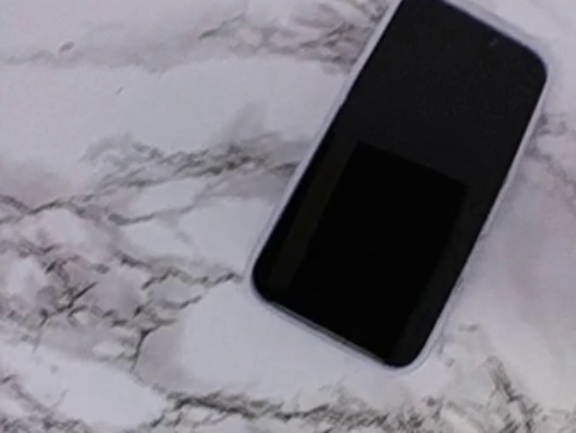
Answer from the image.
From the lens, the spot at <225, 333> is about 218 millimeters away.
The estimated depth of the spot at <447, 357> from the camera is 220 millimeters.
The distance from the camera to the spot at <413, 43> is 228 millimeters.
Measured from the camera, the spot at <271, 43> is 238 millimeters away.
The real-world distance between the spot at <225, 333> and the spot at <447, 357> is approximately 87 millimeters.
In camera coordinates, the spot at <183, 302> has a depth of 219 millimeters.
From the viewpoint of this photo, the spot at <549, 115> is 239 millimeters away.
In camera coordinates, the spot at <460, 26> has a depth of 230 millimeters.
